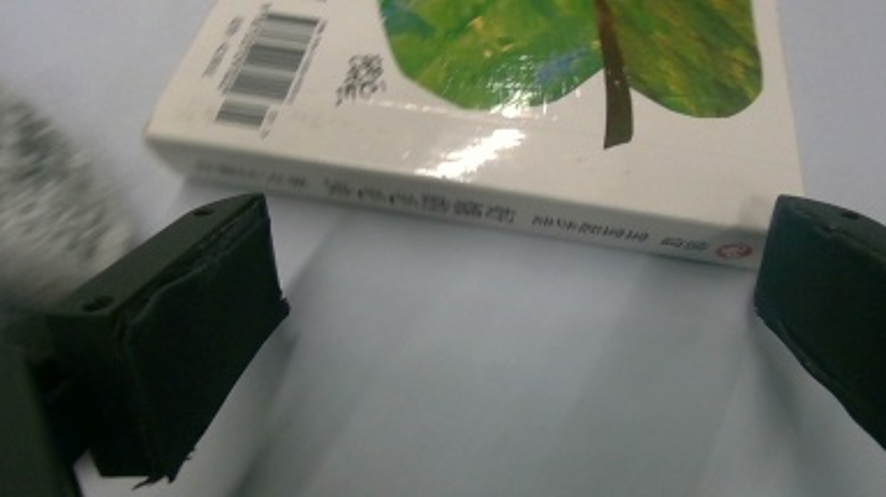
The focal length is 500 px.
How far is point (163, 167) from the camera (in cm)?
11.4
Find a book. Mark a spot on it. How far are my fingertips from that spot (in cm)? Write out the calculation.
Where the fingertips would meet: at (528, 253), depth ≈ 11.4 cm
Book: at (523, 86), depth ≈ 10.8 cm
Forward = object depth - fingertip depth = 10.8 - 11.4 = -0.6 cm
Right of the fingertips ≈ -0.1 cm
Down from the fingertips ≈ -3.6 cm
Distance = √(forward² + right² + down²) = √((-0.6)² + (-0.1)² + (-3.6)²) = 3.7 cm
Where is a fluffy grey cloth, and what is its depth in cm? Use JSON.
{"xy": [61, 218], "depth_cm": 9.9}
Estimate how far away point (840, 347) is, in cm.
7.2
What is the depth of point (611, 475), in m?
0.09
